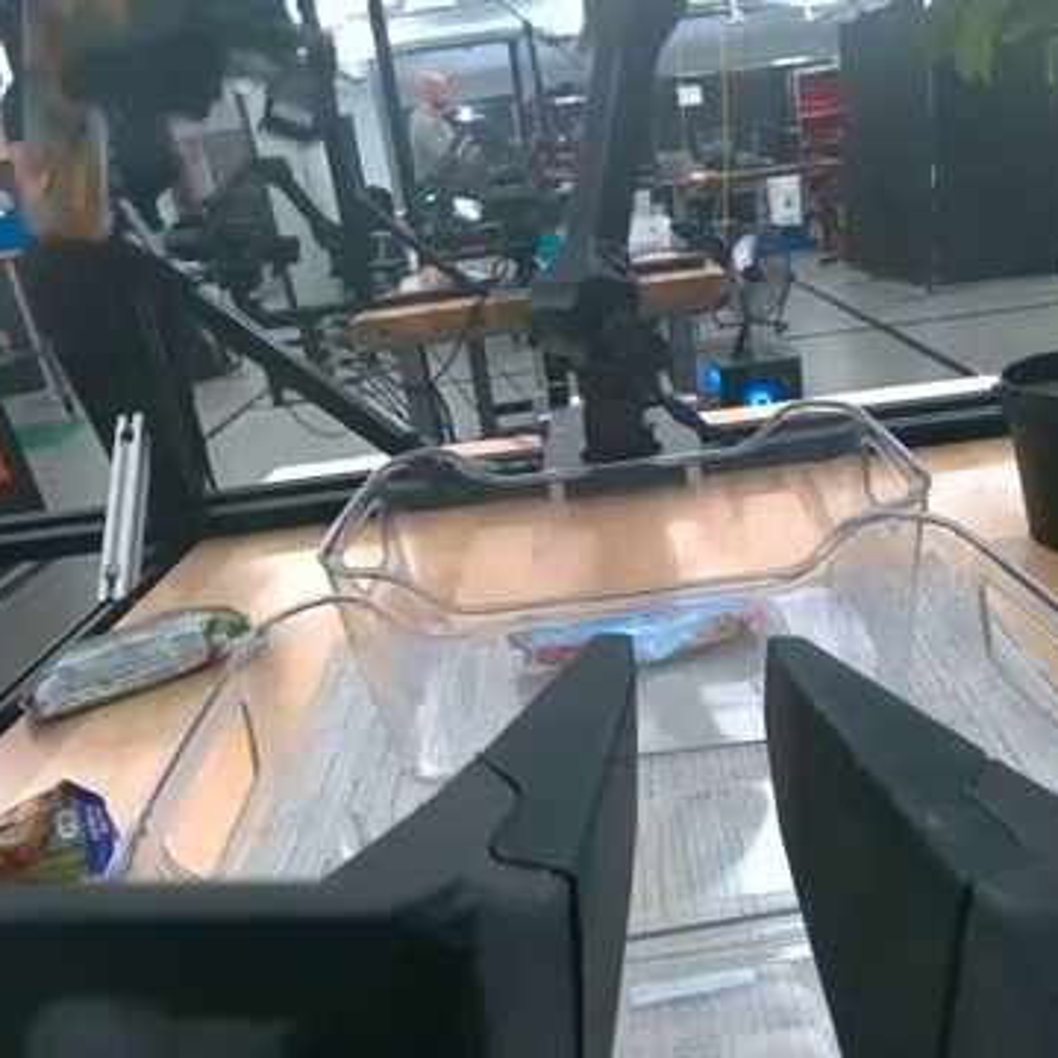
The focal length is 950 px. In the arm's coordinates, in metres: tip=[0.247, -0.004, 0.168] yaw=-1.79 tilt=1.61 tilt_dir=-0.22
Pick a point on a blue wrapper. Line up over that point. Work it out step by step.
Blue wrapper: at (48, 839)
Going straight down, the gripper lands: below the picture
Error right in the picture ≈ -0.254 m
Error up in the picture ≈ 0.205 m
Picture right, in the arm's axes = (cos(yaw), sin(yaw)) = (cos(-1.79), sin(-1.79)) = (-0.217, -0.976)
Picture up, in the arm's axes = (-sin(yaw), cos(yaw)) = (0.976, -0.217)
Move = error right × picture right + error up × picture up = -0.254 × (-0.217, -0.976) + 0.205 × (0.976, -0.217) = (0.255, 0.203) m
Target = tip + move = (0.247, -0.004) + (0.255, 0.203) = (0.502, 0.199) m
Distance to move = √(0.255² + 0.203²) = 0.326 m
Already lined up (within 0.02 m)? 0.326 ≥ 0.02, so no
